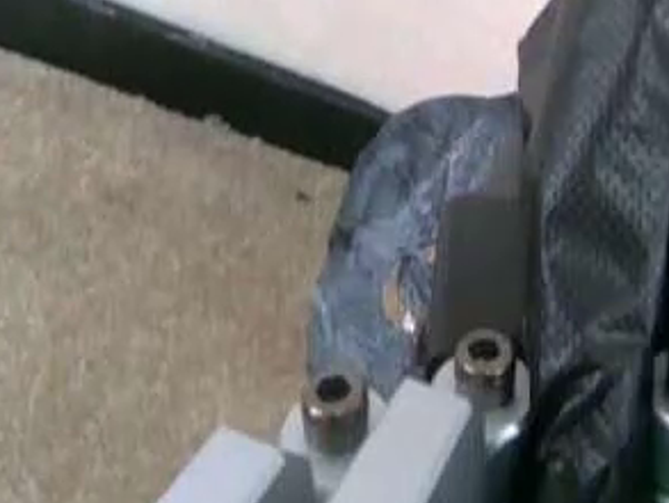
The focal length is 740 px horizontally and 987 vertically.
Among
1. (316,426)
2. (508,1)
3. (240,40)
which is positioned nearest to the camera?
(316,426)

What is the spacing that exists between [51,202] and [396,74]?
0.225m

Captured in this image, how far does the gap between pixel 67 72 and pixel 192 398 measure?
0.729 feet

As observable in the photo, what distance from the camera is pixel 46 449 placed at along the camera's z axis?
422 millimetres

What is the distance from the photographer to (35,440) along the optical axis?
1.389 feet

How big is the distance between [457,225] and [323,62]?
0.417 m

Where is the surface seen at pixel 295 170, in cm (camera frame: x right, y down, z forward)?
(-2.6, -4.4, 55.1)

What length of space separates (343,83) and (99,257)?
176 millimetres

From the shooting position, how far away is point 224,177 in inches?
21.09

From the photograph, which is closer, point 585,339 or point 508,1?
point 585,339

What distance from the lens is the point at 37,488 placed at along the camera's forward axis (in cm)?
41.2

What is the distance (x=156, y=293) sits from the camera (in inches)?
18.88

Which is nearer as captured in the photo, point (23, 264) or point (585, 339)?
point (585, 339)

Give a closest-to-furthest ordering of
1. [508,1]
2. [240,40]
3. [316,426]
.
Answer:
[316,426] < [508,1] < [240,40]

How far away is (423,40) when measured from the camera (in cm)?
48.7

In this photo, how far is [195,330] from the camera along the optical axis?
471 mm

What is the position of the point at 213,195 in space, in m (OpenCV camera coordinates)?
(-0.079, -0.029, 0.526)

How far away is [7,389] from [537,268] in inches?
15.51

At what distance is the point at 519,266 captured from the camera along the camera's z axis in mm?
105

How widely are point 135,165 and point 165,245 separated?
2.18 inches

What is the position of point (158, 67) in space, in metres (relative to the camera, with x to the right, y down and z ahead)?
(-0.119, -0.097, 0.544)

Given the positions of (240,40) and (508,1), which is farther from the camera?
(240,40)

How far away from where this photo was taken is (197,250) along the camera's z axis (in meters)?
0.500
